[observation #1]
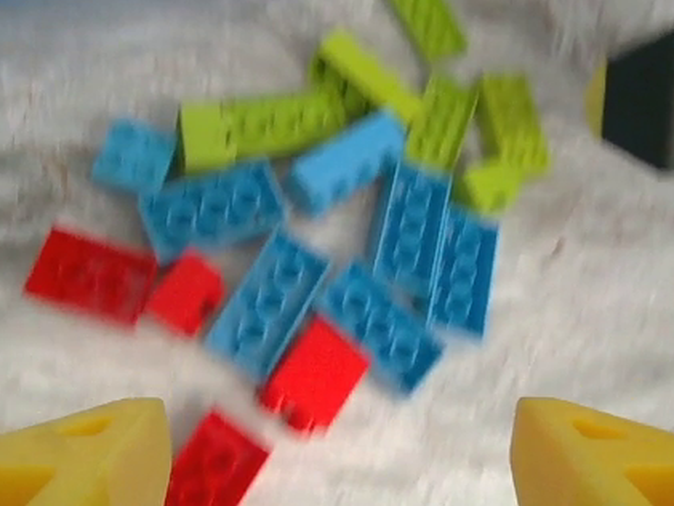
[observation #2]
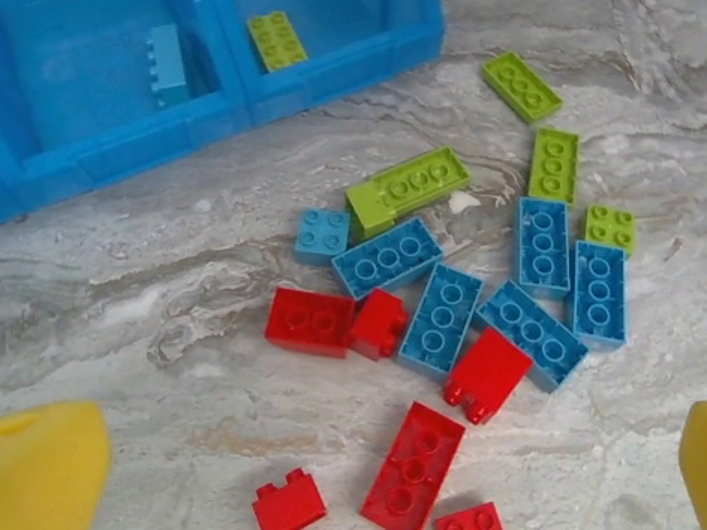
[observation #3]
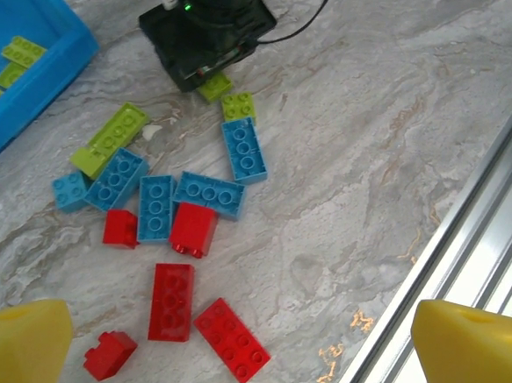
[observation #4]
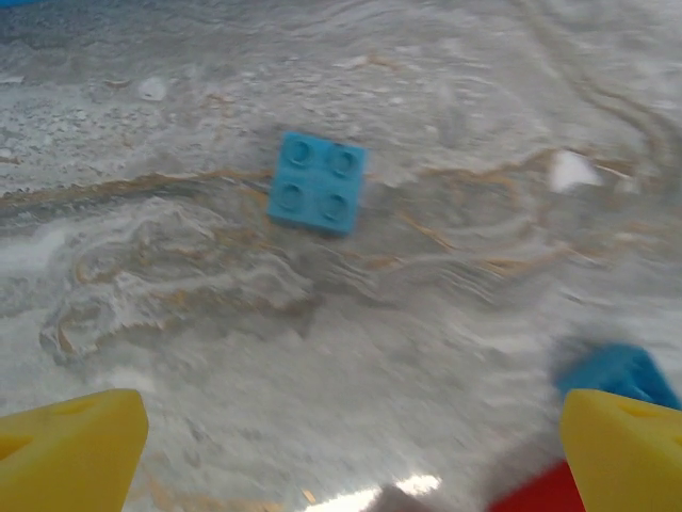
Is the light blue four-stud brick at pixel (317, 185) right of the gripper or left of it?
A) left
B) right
A) left
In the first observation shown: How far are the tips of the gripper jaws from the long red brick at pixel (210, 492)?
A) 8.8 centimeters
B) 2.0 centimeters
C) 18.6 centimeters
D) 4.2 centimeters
C) 18.6 centimeters
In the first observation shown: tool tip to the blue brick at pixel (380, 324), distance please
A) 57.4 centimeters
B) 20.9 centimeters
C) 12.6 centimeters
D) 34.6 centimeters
B) 20.9 centimeters
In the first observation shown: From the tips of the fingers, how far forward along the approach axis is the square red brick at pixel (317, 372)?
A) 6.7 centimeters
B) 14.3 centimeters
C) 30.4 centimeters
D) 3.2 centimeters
B) 14.3 centimeters
